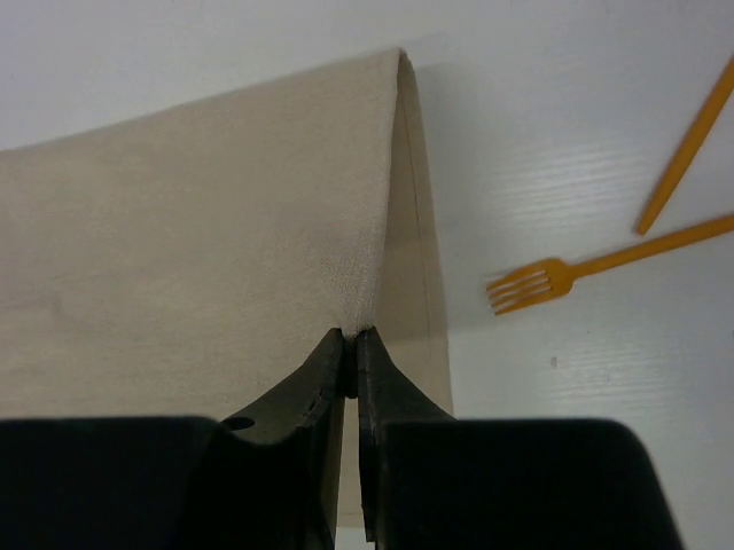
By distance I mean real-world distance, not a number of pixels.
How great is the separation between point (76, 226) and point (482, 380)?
28.4 centimetres

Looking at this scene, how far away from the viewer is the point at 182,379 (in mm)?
268

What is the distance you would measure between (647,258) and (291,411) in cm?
23.2

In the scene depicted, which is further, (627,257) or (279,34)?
(279,34)

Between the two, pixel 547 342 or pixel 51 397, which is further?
pixel 51 397

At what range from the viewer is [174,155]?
0.288 m

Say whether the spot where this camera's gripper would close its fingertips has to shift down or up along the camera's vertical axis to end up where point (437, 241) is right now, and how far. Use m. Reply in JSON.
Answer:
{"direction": "up", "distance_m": 0.041}

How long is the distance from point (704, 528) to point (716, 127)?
21.7cm

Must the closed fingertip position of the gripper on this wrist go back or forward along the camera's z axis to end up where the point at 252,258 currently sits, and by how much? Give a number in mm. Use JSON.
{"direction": "forward", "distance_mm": 111}

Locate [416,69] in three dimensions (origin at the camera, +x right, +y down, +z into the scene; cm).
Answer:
(2.8, -12.2, 26.2)

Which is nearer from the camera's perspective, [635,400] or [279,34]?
[635,400]

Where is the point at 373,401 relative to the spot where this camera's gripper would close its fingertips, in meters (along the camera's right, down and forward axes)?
(0.006, 0.004, -0.063)

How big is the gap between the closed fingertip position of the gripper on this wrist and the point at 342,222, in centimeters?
10.4

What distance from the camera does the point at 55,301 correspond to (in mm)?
300

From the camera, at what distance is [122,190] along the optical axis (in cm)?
29.6

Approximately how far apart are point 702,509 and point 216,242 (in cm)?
31.4

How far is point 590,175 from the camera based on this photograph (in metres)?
0.245

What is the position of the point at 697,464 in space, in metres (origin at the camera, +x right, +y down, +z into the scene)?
(0.180, 0.102, 0.246)

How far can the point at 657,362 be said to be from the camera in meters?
0.246

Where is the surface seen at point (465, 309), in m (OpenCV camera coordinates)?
(0.057, 0.019, 0.269)

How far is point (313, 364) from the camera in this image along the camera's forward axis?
10.9 centimetres

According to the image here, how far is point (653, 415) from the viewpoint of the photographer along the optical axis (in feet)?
0.817

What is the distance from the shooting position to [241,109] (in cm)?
27.9

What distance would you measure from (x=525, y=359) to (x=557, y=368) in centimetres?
1.8

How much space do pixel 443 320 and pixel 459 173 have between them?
0.283ft
